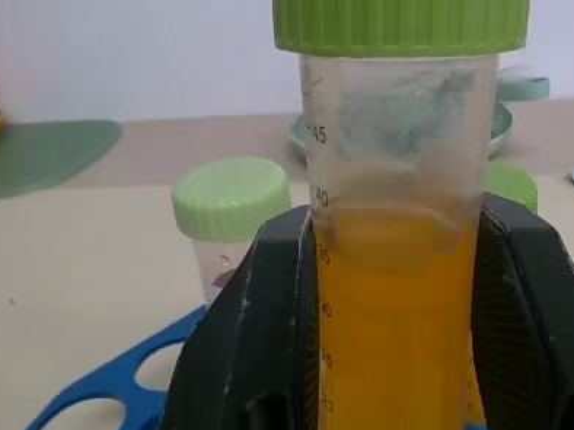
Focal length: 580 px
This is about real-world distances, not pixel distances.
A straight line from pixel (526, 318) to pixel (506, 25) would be three centimetres long.
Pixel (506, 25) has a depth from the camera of seven centimetres.
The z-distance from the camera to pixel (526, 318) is six centimetres.
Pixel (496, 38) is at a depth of seven centimetres.
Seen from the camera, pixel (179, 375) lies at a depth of six centimetres.
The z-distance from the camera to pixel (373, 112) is seven centimetres.
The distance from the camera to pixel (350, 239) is eight centimetres.
